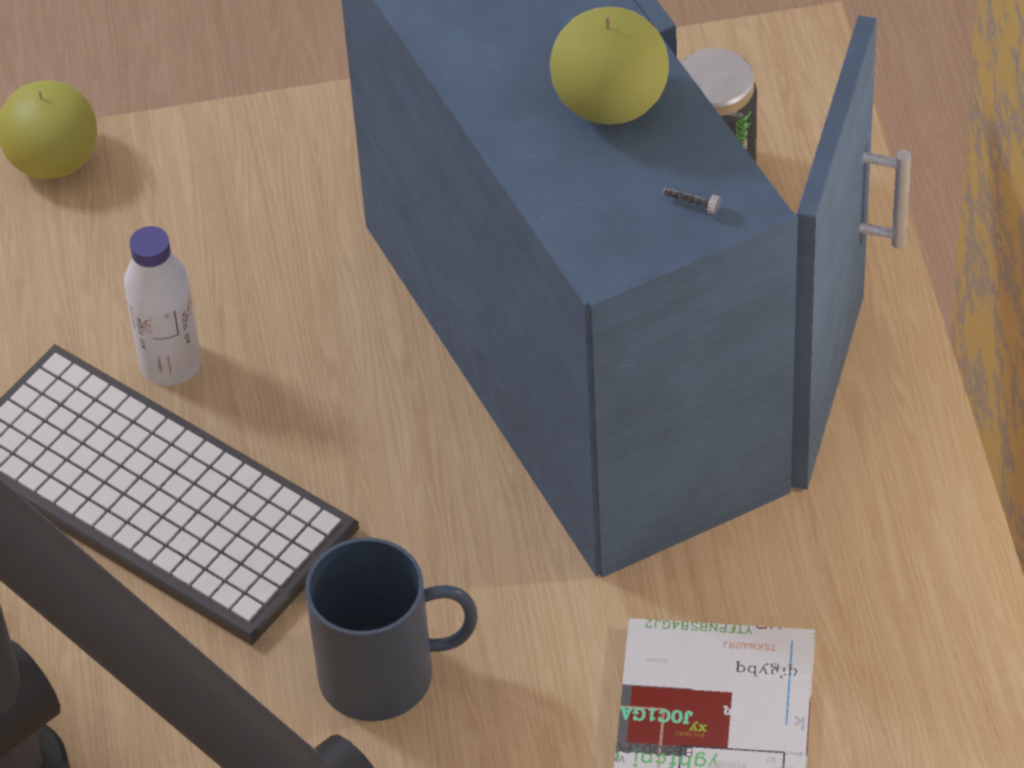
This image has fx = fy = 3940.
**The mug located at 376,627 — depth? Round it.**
2.9 metres

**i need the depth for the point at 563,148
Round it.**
2.8 metres

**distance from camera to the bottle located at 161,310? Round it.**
3.0 metres

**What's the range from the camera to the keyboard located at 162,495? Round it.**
3.0 metres

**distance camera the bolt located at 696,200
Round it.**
2.7 metres

